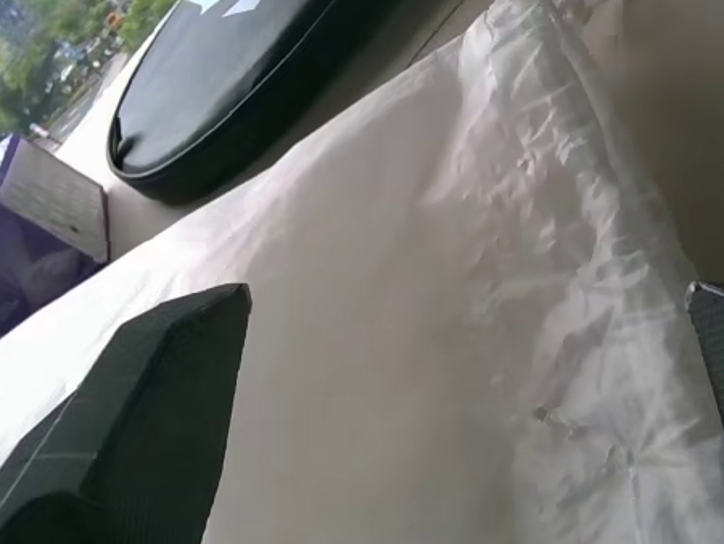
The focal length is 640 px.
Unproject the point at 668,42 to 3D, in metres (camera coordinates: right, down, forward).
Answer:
(0.080, -0.060, 0.159)

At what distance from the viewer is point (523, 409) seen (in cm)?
10.9

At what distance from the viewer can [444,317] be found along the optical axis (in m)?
0.130

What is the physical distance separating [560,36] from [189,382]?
0.110 meters

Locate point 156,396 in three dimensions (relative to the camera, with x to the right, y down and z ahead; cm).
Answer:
(-2.2, 1.3, 7.0)

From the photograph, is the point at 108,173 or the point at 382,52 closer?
the point at 382,52

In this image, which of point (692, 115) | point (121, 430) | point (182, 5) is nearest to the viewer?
point (121, 430)

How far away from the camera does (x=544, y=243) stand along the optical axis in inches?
4.75

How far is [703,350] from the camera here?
0.091 m

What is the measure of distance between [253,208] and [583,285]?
9.4cm

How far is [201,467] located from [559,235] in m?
0.075

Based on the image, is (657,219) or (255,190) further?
(255,190)

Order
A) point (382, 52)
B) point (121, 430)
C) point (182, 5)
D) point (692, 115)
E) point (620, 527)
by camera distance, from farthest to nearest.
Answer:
point (182, 5), point (382, 52), point (692, 115), point (620, 527), point (121, 430)

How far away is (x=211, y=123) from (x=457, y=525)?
0.659 feet

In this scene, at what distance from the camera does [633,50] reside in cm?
16.7

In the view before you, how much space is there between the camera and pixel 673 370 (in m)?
0.092

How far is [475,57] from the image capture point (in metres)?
0.154

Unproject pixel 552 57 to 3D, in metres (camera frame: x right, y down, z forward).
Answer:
(0.042, -0.047, 0.135)

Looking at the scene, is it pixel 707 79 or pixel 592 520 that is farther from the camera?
pixel 707 79

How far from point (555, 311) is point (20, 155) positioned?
0.325m

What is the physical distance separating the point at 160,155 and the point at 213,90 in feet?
0.118

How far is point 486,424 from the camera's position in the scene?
11.3 cm

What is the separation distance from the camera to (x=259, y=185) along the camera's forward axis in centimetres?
17.8
